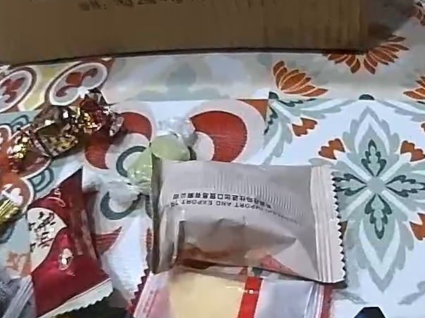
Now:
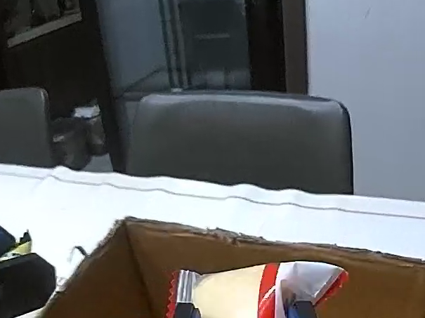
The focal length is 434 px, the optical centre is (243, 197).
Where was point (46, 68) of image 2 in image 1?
out of view
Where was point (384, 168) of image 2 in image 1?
out of view
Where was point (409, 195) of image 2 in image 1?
out of view
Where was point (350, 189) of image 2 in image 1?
out of view
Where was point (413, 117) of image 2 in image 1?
out of view
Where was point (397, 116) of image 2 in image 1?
out of view
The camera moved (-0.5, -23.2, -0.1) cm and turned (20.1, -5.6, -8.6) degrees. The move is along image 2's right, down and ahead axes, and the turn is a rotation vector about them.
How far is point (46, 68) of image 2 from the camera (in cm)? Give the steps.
In image 1: out of view, so can't triangulate
Estimated depth ≈ 217.5 cm
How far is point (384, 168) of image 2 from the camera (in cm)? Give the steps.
In image 1: out of view, so can't triangulate
Estimated depth ≈ 139.2 cm
